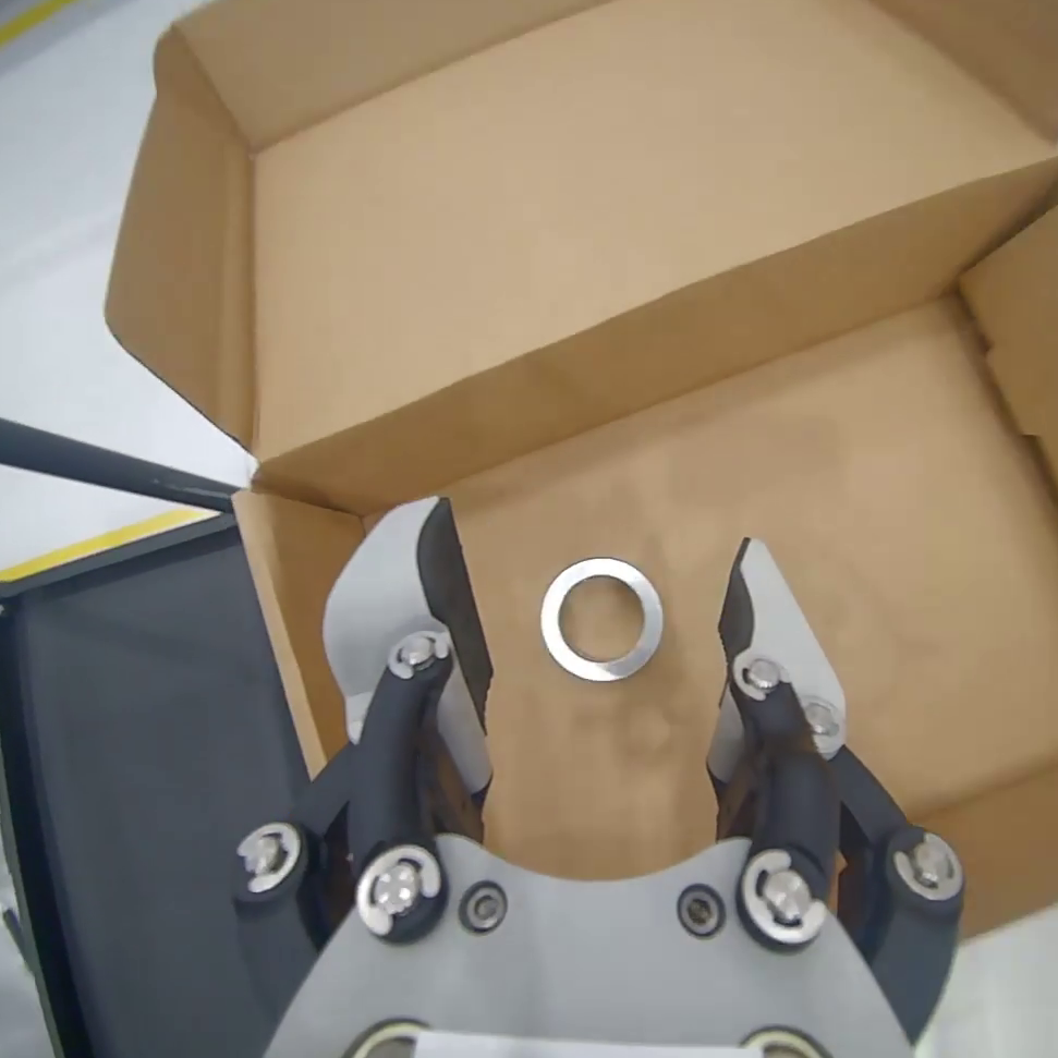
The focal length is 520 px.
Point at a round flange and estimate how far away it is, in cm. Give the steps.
Position in the image: (592, 669)
Endpoints: (602, 557), (602, 681)
Size in pixels = 681 - 557 = 124 px
Actual size ~ 5.3 cm
Distance from the camera = focal length * actual size / size in pixels = 520 * 5.3 / 124 = 22.2 cm
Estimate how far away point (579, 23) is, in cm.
23.1
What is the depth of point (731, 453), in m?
0.235
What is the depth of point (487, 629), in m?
0.240
